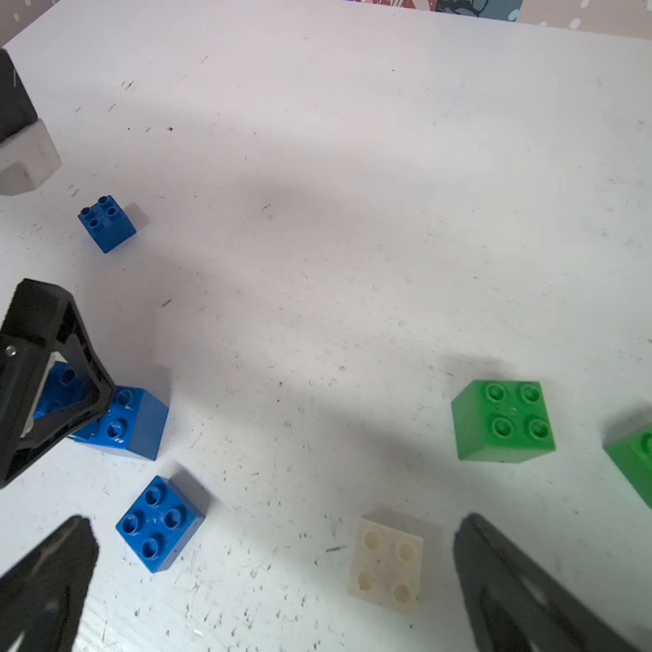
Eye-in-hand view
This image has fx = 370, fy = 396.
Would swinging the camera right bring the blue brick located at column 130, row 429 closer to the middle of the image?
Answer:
no
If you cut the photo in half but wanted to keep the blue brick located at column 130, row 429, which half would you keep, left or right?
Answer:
left
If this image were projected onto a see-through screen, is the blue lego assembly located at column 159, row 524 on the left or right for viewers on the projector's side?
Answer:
left
